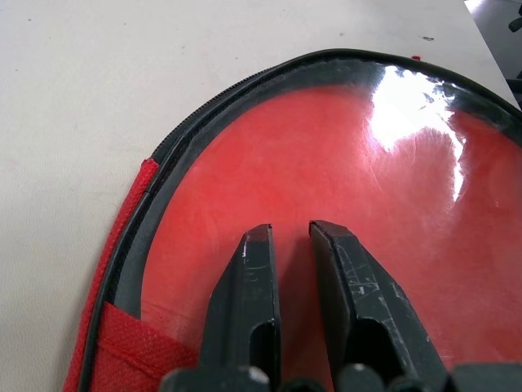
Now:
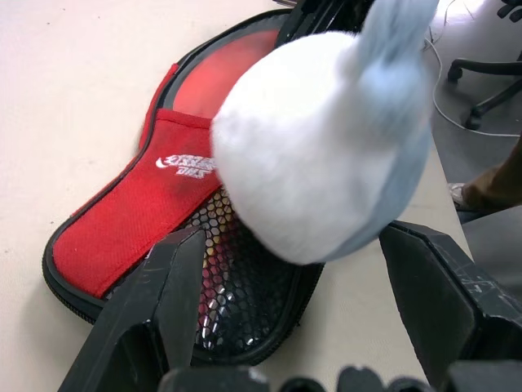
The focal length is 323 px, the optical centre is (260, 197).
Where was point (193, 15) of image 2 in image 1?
[171, 43]
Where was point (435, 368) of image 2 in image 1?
on the gripper
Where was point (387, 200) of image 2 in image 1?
out of view
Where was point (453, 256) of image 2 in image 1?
on the gripper
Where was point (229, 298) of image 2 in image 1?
out of view
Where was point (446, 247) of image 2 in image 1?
on the gripper
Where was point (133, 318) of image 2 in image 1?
on the gripper
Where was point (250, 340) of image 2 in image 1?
out of view
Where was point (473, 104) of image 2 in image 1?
hidden
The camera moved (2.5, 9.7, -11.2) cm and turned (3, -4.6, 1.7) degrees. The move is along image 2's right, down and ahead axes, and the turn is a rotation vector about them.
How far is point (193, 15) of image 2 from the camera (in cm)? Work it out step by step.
In image 1: (171, 43)
Lens distortion: small
Without the rotation = (171, 43) rotated by (-3, 4.6, -1.7) degrees = (196, 68)
Shift in y = 68 − 15 = 53 px
Pixels from centre = 68 − 197 = -129 px
Depth = (focal length × move down − pixels from centre × move ahead) / shift = (323 × 9.7 − (-129) × (-11.2)) / 53 = (3133.1 − 1444.8) / 53 = 1688.3 / 53 = 31.9 cm
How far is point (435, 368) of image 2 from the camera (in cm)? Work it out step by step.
In image 1: it moves with the camera, so can't triangulate
Estimated depth ≈ 7.2 cm
